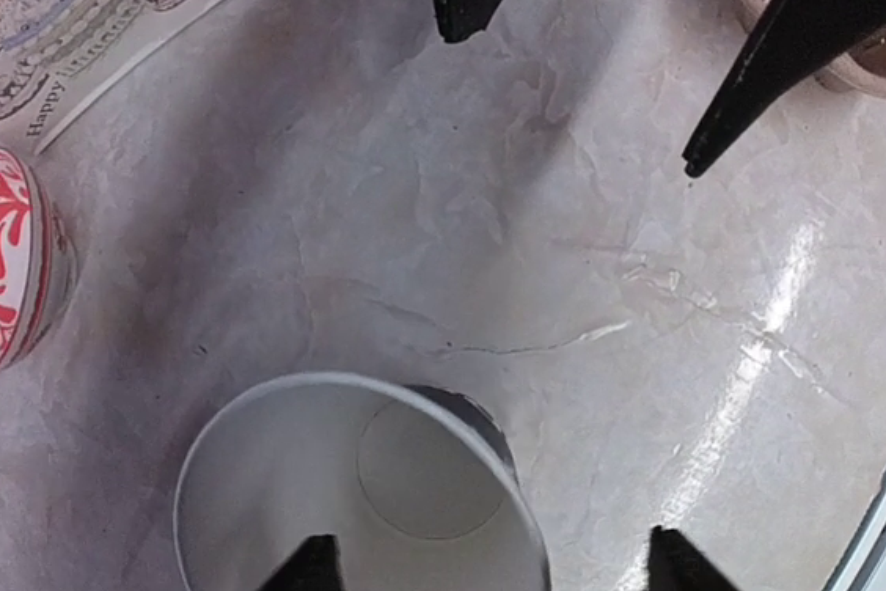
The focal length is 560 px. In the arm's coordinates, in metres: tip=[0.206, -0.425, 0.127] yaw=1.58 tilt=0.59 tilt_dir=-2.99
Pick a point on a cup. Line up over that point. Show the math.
Cup: at (396, 470)
Going straight down, the gripper lands at: (522, 455)
Offset right in the picture ≈ -0.051 m
Offset up in the picture ≈ -0.007 m
Picture right, in the arm's axes = (cos(yaw), sin(yaw)) = (cos(1.58), sin(1.58)) = (-0.009, 1.000)
Picture up, in the arm's axes = (-sin(yaw), cos(yaw)) = (-1.000, -0.009)
Move = offset right × picture right + offset up × picture up = -0.051 × (-0.009, 1.000) + (-0.007) × (-1.000, -0.009) = (0.007, -0.051) m
New position = tip + move = (0.206, -0.425) + (0.007, -0.051) = (0.213, -0.476) m
Distance to move = √(0.007² + (-0.051)²) = 0.051 m
Already lined up (within 0.02 m)? 0.051 ≥ 0.02, so no
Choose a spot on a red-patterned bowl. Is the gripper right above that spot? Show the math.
Red-patterned bowl: at (30, 269)
Going straight down, the gripper lands at: (522, 455)
Offset right in the picture ≈ -0.204 m
Offset up in the picture ≈ 0.075 m
Picture right, in the arm's axes = (cos(yaw), sin(yaw)) = (cos(1.58), sin(1.58)) = (-0.009, 1.000)
Picture up, in the arm's axes = (-sin(yaw), cos(yaw)) = (-1.000, -0.009)
Move = offset right × picture right + offset up × picture up = -0.204 × (-0.009, 1.000) + 0.075 × (-1.000, -0.009) = (-0.073, -0.205) m
New position = tip + move = (0.206, -0.425) + (-0.073, -0.205) = (0.133, -0.630) m
Distance to move = √((-0.073)² + (-0.205)²) = 0.218 m
Lined up (within 0.02 m)? 0.218 ≥ 0.02, so no
